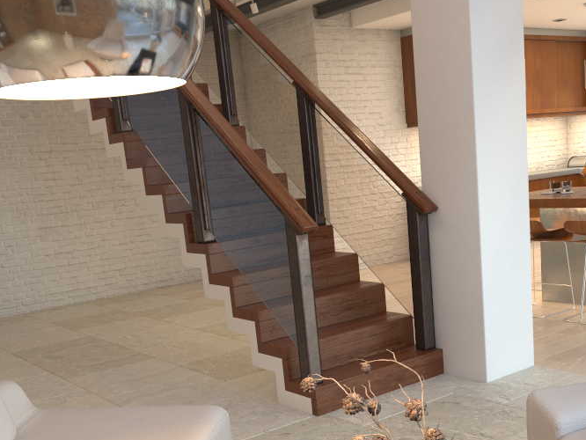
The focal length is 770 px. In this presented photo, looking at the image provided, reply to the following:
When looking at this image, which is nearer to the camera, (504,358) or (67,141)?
(504,358)

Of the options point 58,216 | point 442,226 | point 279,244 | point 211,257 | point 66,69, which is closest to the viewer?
point 66,69

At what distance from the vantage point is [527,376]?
4443mm

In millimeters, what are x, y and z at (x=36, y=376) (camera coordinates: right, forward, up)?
(-1897, 5683, -1157)

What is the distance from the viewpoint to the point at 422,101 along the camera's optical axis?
15.1 ft

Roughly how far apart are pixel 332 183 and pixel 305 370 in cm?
157

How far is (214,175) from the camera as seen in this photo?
15.7 ft

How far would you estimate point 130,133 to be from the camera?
565 centimetres

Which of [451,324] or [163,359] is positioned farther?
[163,359]

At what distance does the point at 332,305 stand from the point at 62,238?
5008 mm

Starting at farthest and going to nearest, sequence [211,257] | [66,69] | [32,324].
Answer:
[32,324] > [211,257] > [66,69]

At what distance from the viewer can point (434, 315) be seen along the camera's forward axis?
4.70 m

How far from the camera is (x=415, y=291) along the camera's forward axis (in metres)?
4.68

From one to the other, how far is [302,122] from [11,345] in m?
3.47

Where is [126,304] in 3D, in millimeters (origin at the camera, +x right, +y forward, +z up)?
(-1835, 8527, -943)

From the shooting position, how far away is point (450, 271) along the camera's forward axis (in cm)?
455

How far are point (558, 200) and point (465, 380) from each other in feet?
6.66

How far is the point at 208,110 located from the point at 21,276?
4.84 metres

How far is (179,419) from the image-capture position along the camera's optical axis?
2713 millimetres

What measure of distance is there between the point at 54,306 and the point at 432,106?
579 cm

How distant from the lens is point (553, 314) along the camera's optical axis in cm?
597

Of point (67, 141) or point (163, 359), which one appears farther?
point (67, 141)

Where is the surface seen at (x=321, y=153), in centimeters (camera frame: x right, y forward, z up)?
(20, 535, 44)
